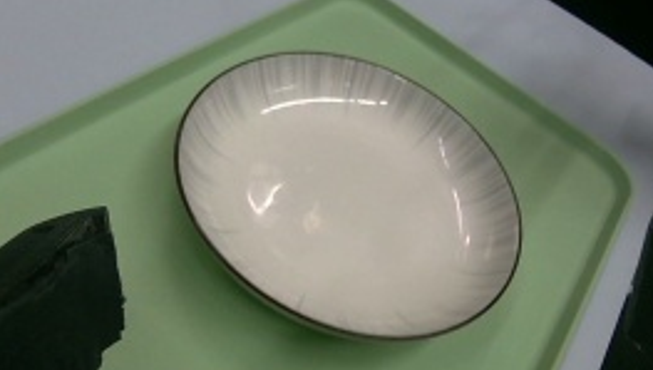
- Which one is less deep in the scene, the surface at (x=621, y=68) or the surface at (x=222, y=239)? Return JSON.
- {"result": "surface at (x=222, y=239)"}
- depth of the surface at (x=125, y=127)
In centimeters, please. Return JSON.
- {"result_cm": 29.0}
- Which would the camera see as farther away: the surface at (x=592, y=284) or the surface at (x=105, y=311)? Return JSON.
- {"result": "surface at (x=592, y=284)"}
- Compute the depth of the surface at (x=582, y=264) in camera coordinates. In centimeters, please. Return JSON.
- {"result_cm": 32.4}
